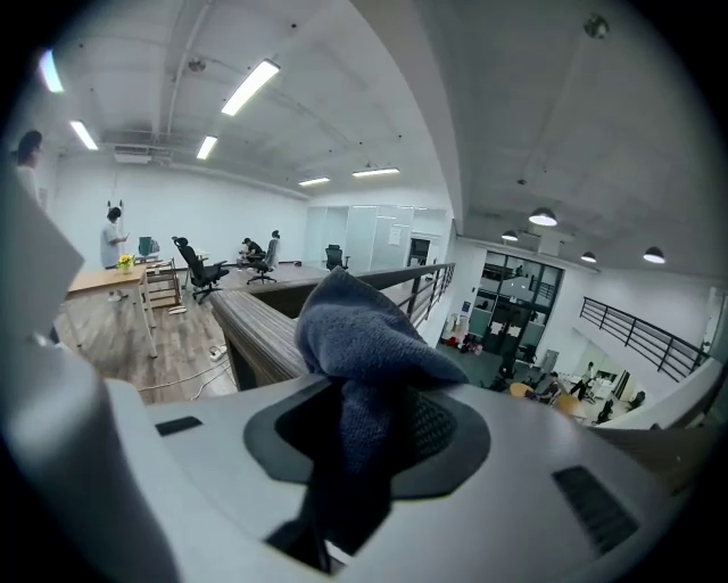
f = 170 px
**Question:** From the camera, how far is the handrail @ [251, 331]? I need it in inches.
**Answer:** 7.8 in

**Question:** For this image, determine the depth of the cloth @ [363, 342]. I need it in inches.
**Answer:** 3.6 in

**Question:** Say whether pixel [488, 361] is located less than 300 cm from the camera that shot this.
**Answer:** No

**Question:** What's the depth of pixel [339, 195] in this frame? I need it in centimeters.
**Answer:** 626.4 cm

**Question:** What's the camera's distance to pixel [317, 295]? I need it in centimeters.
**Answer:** 10.5 cm

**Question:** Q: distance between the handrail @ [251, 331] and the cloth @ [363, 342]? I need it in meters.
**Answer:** 0.184 m

